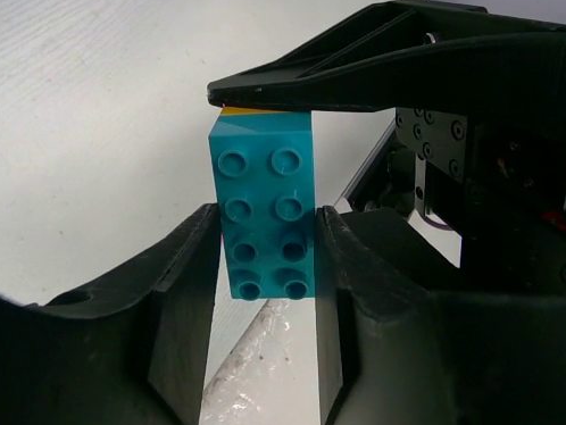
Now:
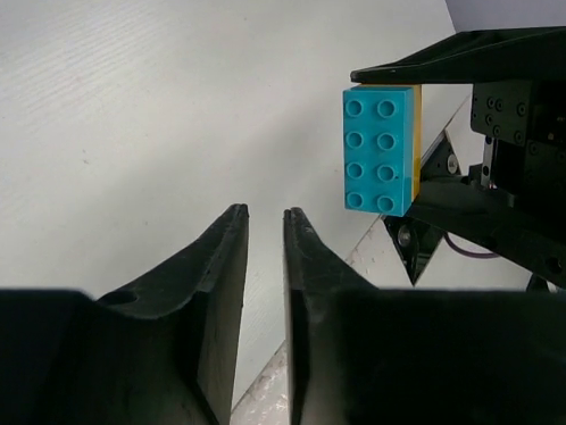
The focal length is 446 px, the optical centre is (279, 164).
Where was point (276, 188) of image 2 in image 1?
hidden
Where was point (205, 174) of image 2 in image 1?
[131, 169]
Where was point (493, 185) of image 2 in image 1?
moved
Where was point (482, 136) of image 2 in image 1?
hidden
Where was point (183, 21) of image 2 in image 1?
out of view
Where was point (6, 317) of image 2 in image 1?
on the gripper
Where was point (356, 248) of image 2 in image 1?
hidden
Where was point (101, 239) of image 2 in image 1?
[6, 256]
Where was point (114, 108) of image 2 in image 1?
[7, 104]
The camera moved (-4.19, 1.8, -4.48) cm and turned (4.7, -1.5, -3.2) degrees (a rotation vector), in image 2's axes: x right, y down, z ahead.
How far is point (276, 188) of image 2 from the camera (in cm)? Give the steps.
In image 1: hidden, so can't triangulate
Depth by eye ≈ 44.7 cm
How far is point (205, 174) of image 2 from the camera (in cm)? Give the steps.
In image 1: (131, 169)
Lens distortion: small
Corrected for the turn = (131, 169) rotated by (-4.7, 1.5, 3.2) degrees = (142, 198)
Parallax in x = 142 - 205 = -63 px
Pixels from centre = 142 - 279 = -137 px
Depth = (focal length × move right - pixels from centre × move ahead) / parallax = (446 × (-4.19) - (-137) × (-4.48)) / (-63) = (-1868.74 - 613.76) / (-63) = -2482.5 / (-63) = 39.4 cm
